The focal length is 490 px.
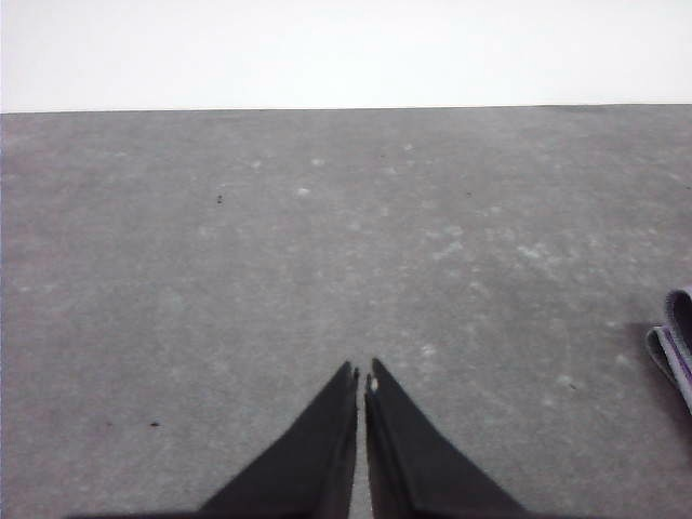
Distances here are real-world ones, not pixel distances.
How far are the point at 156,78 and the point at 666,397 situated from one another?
25.84 inches

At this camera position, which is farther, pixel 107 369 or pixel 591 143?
pixel 591 143

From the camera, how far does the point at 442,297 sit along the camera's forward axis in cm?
33.9

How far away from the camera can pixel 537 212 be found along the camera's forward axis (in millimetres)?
448

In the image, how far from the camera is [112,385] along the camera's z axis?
10.52 inches

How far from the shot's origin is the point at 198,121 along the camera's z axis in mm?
646

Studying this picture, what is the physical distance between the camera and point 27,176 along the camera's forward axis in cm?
48.8

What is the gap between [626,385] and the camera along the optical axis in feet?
0.902

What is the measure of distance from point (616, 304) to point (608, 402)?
0.096m

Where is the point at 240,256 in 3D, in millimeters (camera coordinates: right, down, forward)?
(-92, -1, 377)

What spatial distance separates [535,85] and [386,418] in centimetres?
72.2

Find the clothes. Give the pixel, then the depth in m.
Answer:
(676, 346), 0.272 m

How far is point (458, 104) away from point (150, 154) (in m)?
0.424

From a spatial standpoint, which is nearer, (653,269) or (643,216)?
(653,269)

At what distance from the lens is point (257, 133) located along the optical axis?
61.3cm

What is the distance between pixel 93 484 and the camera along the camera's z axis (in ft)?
0.716

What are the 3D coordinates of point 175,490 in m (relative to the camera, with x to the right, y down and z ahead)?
(-0.081, 0.102, 0.217)

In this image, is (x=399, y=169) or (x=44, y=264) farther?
(x=399, y=169)
